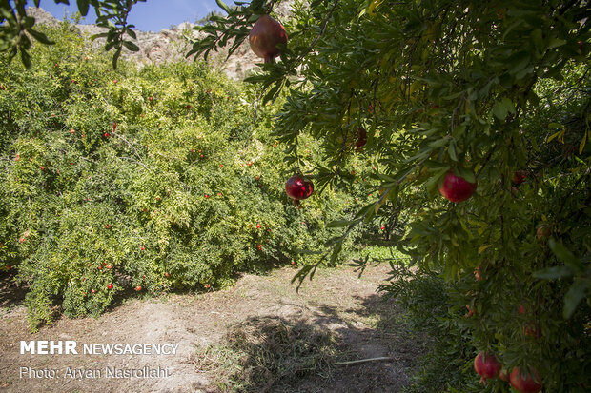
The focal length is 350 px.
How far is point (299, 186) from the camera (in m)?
1.448
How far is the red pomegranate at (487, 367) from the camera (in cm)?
102.8
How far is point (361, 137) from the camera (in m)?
1.626
